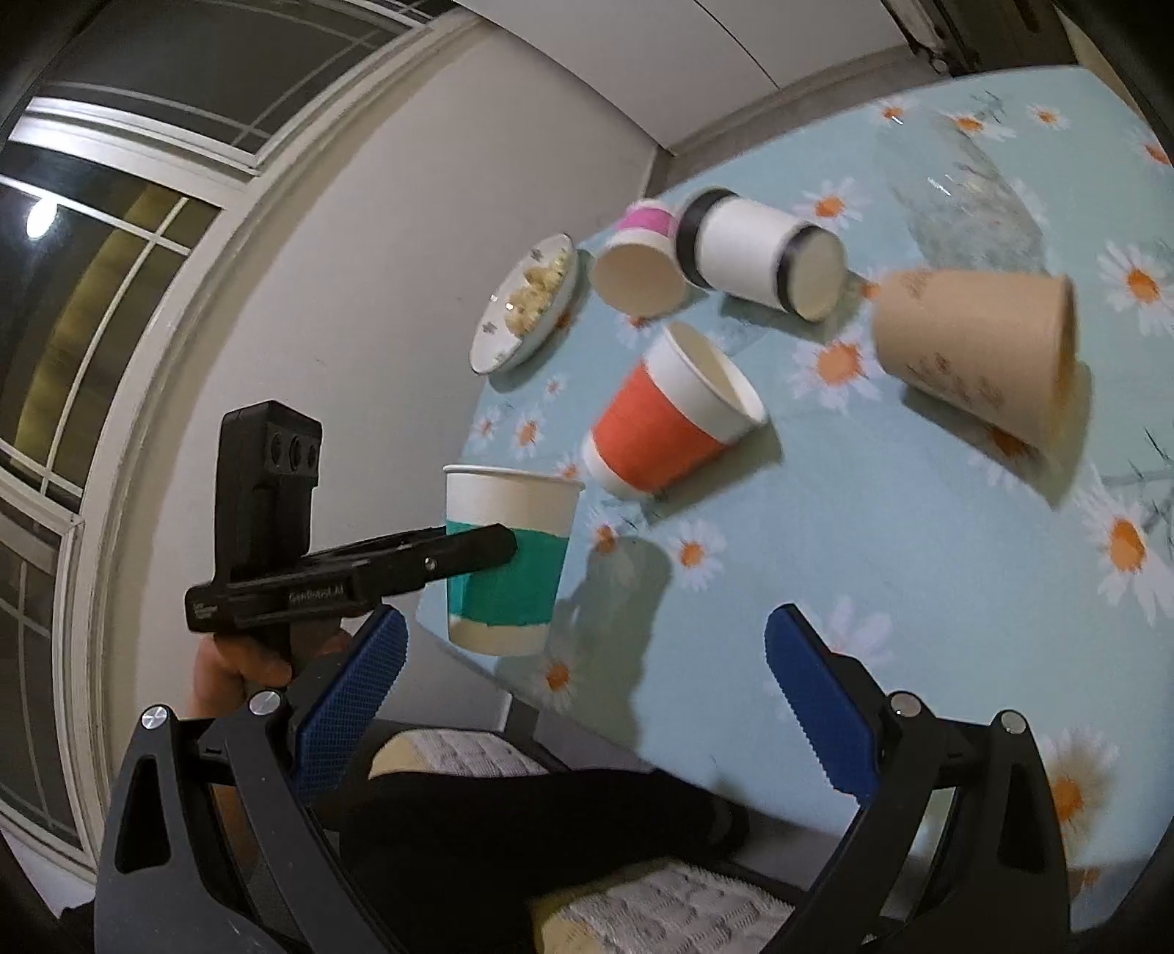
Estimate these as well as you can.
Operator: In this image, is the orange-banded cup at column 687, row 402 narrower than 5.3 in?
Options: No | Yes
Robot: Yes
